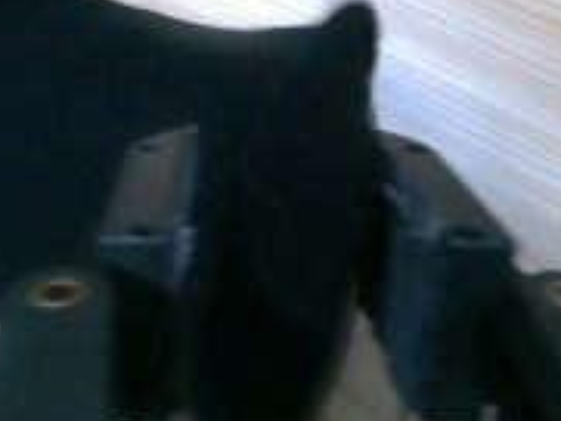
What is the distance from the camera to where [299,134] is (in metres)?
0.099

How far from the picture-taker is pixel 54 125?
14.6cm

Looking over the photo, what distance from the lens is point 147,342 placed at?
0.076 metres

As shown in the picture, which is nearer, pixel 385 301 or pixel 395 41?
pixel 385 301

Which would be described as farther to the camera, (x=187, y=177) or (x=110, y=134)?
(x=110, y=134)

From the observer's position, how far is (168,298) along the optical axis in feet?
0.243

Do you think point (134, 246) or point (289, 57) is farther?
point (289, 57)

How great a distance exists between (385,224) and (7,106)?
10.4 cm

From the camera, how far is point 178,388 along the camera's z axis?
0.252 ft

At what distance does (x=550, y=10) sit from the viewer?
144 millimetres

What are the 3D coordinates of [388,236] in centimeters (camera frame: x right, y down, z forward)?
(1.3, 0.3, 8.8)

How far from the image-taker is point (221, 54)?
14.4cm

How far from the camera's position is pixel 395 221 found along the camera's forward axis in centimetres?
8.6

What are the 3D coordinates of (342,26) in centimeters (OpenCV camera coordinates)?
(1.0, -3.2, 11.5)

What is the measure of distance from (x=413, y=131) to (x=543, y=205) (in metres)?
0.028

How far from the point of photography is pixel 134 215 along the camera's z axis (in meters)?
0.080

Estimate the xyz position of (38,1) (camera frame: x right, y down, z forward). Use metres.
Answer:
(-0.061, -0.053, 0.162)

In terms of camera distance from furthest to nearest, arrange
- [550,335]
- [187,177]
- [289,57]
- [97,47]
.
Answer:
[97,47]
[289,57]
[187,177]
[550,335]

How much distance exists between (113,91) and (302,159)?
0.067 meters

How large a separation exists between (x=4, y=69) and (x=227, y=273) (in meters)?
0.097

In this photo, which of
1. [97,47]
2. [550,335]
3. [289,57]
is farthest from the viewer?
[97,47]

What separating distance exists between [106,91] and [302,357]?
8.2 cm
